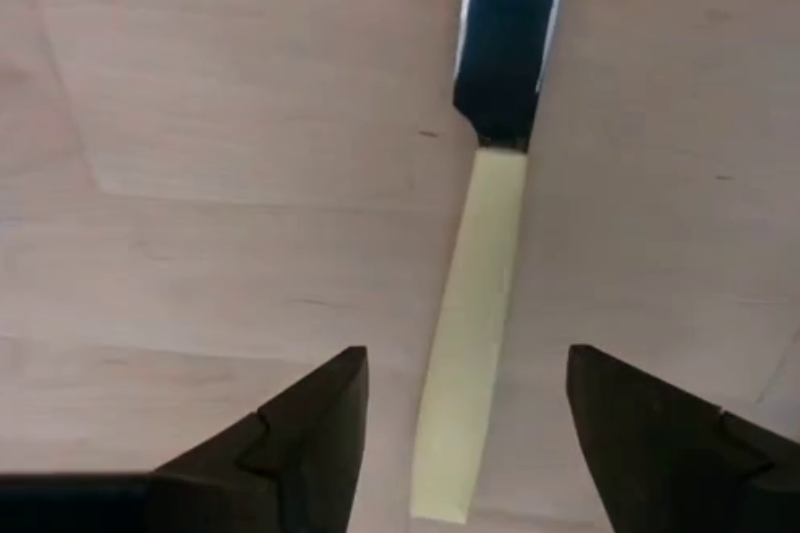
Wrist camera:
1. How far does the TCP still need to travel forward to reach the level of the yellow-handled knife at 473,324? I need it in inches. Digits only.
1
